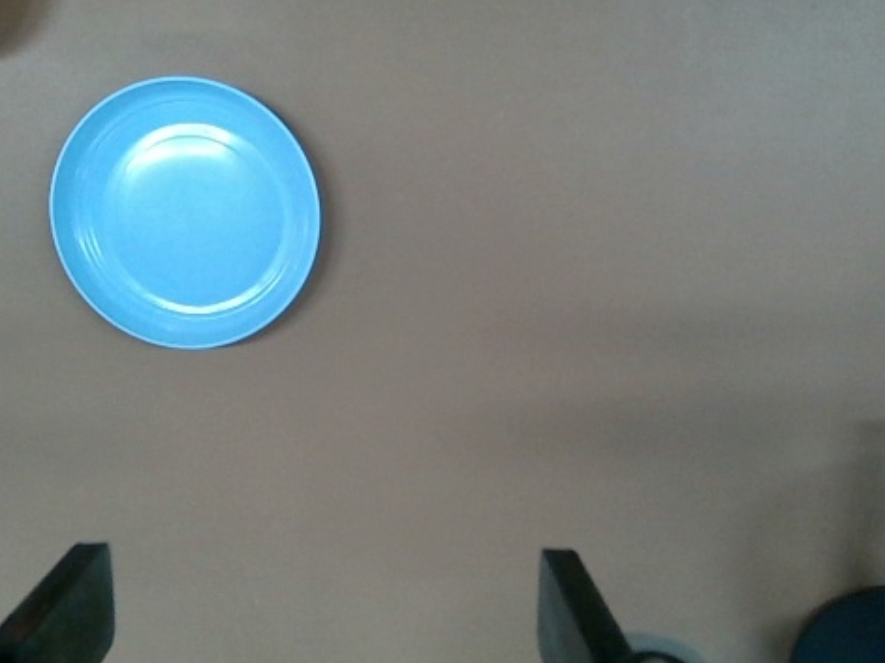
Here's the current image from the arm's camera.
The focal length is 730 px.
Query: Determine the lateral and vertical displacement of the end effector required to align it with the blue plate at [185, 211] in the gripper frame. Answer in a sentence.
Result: It's 13.3cm left and 8.3cm up.
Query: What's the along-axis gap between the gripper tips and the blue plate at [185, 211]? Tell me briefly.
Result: 40.0cm ahead.
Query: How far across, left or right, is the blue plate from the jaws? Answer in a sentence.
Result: It's 13.3cm left.
